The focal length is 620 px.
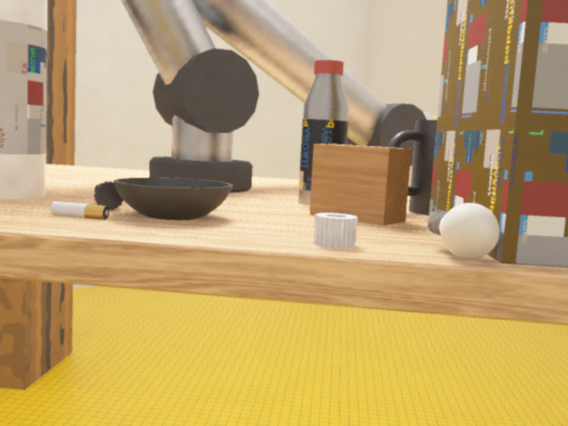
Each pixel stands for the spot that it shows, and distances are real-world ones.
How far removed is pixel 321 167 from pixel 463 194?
0.429 ft

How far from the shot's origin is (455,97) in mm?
508

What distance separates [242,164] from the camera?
28.61 inches

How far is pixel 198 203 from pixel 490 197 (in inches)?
8.11

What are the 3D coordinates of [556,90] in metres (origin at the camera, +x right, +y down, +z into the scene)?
(0.157, -0.071, 0.364)

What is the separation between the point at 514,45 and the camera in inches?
14.79

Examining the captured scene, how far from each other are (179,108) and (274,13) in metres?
0.185

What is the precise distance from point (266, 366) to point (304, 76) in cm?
142.9

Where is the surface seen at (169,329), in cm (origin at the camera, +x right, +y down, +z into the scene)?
(-44.2, 45.2, 239.1)

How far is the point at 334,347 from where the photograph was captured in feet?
7.560

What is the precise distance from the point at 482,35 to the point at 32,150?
15.57 inches

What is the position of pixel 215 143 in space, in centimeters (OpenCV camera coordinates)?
(-8.1, -8.1, 72.4)

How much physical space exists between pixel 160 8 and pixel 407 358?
1.829 meters

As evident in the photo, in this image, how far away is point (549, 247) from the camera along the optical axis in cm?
37.5

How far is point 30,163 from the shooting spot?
562 mm

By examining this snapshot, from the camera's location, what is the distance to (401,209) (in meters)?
0.538

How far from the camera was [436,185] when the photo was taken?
558 mm

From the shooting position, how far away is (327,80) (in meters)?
0.623
